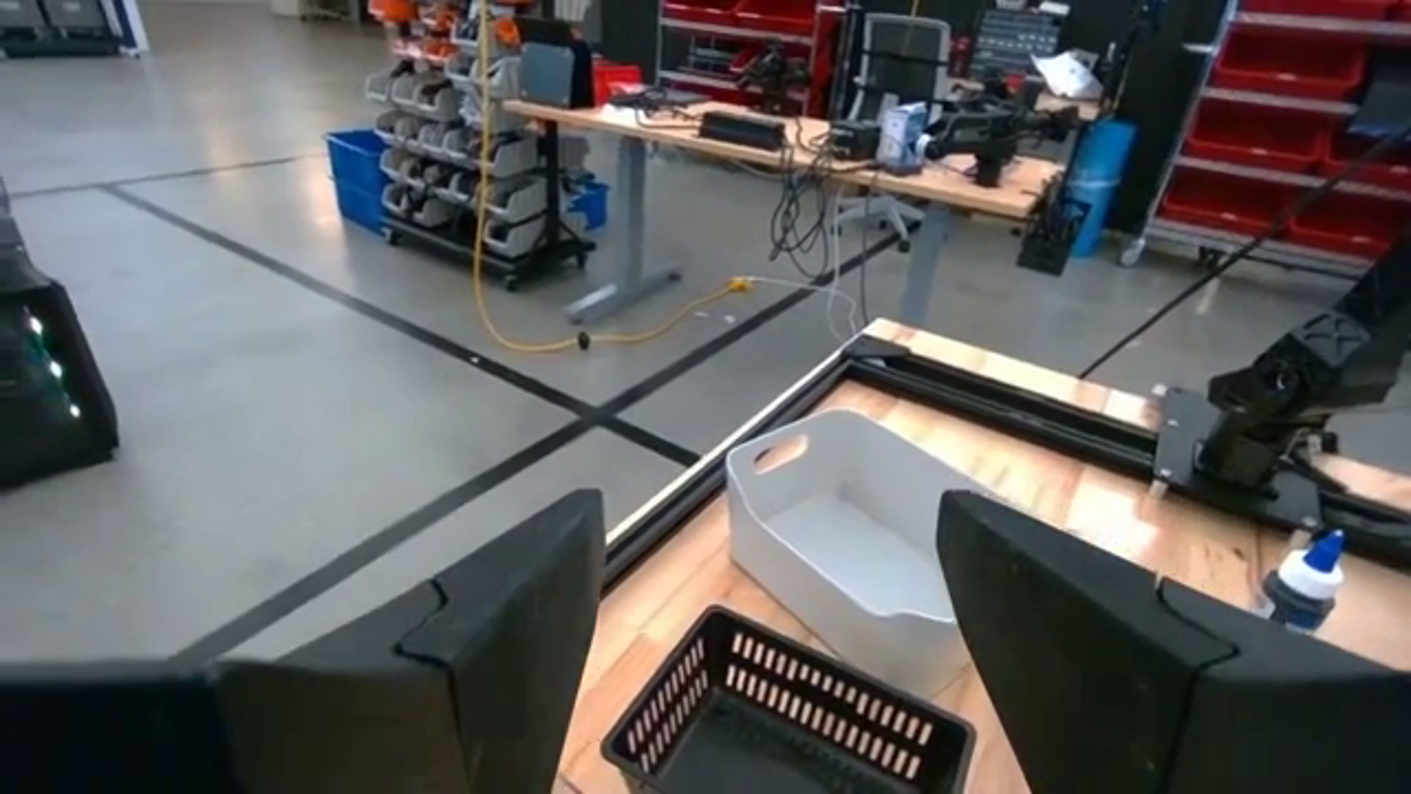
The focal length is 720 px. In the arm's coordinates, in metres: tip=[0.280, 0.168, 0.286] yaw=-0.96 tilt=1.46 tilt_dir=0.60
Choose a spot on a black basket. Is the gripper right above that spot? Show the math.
Black basket: at (785, 717)
Spot straight below the gripper: below the picture
Error right in the picture ~ 0.052 m
Error up in the picture ~ 0.195 m
Picture right, in the arm's axes = (cos(yaw), sin(yaw)) = (cos(-0.96), sin(-0.96)) = (0.574, -0.819)
Picture up, in the arm's axes = (-sin(yaw), cos(yaw)) = (0.819, 0.574)
Move = error right * picture right + error up * picture up = 0.052 * (0.574, -0.819) + 0.195 * (0.819, 0.574) = (0.190, 0.069) m
Target = tip + move = (0.280, 0.168) + (0.190, 0.069) = (0.470, 0.237) m
Distance to move = sqrt(0.190**2 + 0.069**2) = 0.202 m
Lined up (within 0.02 m)? 0.202 >= 0.02, so no
